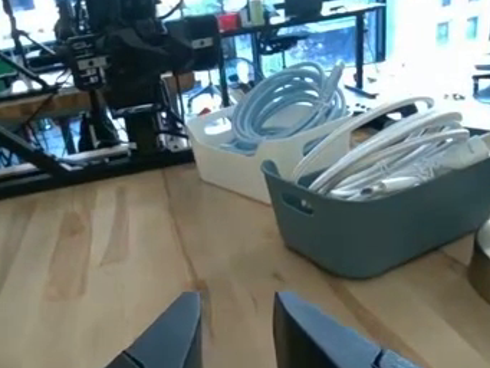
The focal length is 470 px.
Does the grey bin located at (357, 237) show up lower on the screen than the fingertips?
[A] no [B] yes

[A] no

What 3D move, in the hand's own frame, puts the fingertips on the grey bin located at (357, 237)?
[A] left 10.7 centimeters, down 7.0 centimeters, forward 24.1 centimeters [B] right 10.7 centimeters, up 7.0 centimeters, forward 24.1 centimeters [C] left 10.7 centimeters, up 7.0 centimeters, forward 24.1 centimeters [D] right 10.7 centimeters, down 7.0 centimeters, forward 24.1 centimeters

[D] right 10.7 centimeters, down 7.0 centimeters, forward 24.1 centimeters

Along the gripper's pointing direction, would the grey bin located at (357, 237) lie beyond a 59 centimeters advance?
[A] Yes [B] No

[B] No

